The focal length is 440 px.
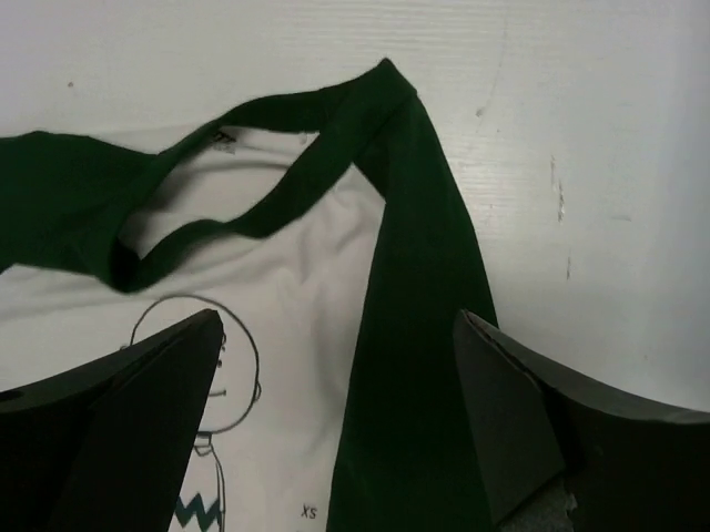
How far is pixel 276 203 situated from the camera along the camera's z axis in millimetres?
260

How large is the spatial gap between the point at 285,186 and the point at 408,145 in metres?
0.075

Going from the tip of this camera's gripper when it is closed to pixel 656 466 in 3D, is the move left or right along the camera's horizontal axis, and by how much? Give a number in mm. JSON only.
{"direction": "right", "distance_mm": 43}

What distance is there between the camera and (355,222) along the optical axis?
255 mm

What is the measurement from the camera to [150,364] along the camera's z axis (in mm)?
99

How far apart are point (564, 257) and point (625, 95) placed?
91 millimetres

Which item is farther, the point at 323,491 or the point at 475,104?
the point at 323,491

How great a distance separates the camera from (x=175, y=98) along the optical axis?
270mm

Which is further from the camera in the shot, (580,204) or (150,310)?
(150,310)

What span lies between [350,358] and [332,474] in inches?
2.96

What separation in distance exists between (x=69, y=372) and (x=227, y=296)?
0.599 ft

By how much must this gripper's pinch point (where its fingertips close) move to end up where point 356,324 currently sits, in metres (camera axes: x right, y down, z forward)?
(0.007, 0.014, 0.109)

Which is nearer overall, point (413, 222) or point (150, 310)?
point (413, 222)

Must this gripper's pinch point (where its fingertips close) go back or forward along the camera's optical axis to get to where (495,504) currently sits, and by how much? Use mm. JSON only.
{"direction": "back", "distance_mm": 42}

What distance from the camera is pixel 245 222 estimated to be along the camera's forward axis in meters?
0.265

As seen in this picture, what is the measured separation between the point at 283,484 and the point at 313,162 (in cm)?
20.2

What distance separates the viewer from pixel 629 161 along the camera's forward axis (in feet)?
0.753

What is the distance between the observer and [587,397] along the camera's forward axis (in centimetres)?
7.6

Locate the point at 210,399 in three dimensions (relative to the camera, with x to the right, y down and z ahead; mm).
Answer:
(-94, 82, 279)

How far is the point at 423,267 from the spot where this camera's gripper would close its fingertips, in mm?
109

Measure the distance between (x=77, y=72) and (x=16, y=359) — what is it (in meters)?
0.201

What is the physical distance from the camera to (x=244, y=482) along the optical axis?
279mm

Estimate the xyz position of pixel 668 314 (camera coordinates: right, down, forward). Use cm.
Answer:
(16.9, 2.2, 23.1)

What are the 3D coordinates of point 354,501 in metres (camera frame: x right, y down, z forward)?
(-0.001, 0.140, 0.264)

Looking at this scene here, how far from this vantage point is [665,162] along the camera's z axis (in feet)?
0.744
